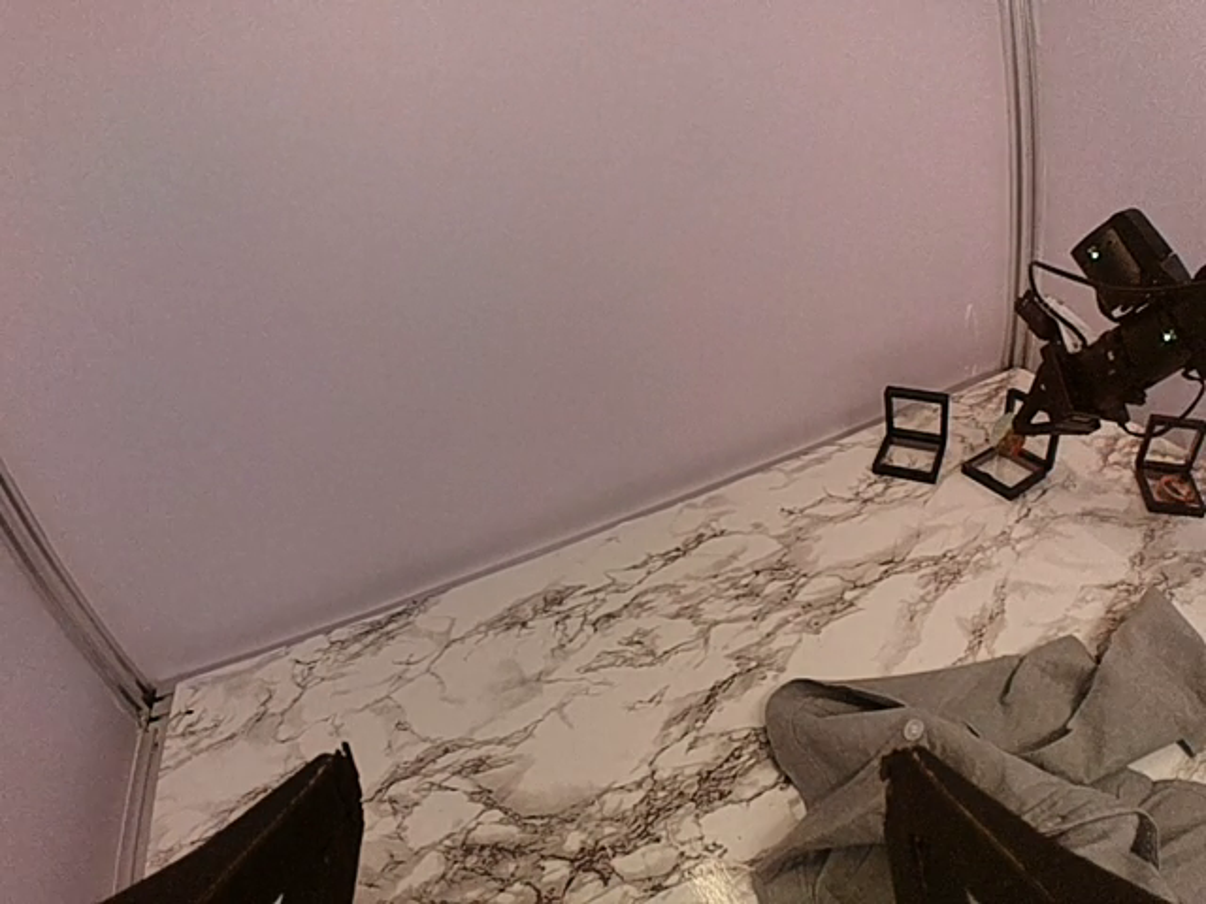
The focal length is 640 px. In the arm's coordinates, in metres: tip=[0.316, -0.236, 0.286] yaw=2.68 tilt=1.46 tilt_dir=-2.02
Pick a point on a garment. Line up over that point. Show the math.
Garment: at (1044, 726)
Going straight down, the gripper lands: below the image
Offset right in the image ≈ 0.240 m
Offset up in the image ≈ 0.139 m
Image right, in the arm's axes = (cos(yaw), sin(yaw)) = (cos(2.68), sin(2.68)) = (-0.895, 0.445)
Image up, in the arm's axes = (-sin(yaw), cos(yaw)) = (-0.445, -0.895)
Move = offset right × image right + offset up × image up = 0.240 × (-0.895, 0.445) + 0.139 × (-0.445, -0.895) = (-0.277, -0.018) m
Target = tip + move = (0.316, -0.236) + (-0.277, -0.018) = (0.039, -0.254) m
Length of the move = √((-0.277)² + (-0.018)²) = 0.278 m
Lined up already (within 0.02 m)? 0.278 ≥ 0.02, so no
